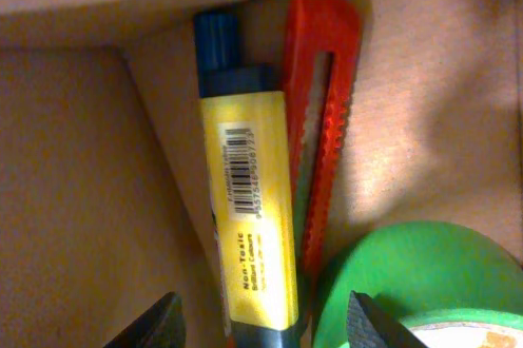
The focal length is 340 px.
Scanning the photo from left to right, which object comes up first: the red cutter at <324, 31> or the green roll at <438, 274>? The red cutter.
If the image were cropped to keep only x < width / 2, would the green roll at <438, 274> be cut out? Yes.
